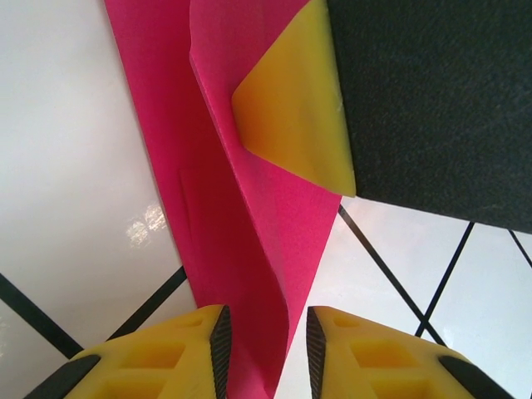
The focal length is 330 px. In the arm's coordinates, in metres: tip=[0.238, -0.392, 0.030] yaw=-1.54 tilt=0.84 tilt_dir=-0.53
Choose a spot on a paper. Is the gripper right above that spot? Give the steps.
Paper: pixel (250, 224)
Where the gripper would land: (241, 314)
Error right in the image ~ 0.001 m
Error up in the image ~ 0.030 m
Image right, in the arm's axes = (cos(yaw), sin(yaw)) = (cos(-1.54), sin(-1.54)) = (0.031, -1.000)
Image up, in the arm's axes = (-sin(yaw), cos(yaw)) = (1.000, 0.031)
Move = error right * image right + error up * image up = 0.001 * (0.031, -1.000) + 0.030 * (1.000, 0.031) = (0.030, 0.000) m
Target = tip + move = (0.238, -0.392) + (0.030, 0.000) = (0.268, -0.392) m
Distance to move = sqrt(0.030**2 + 0.000**2) = 0.030 m
Lined up (within 0.02 m)? 0.030 >= 0.02, so no
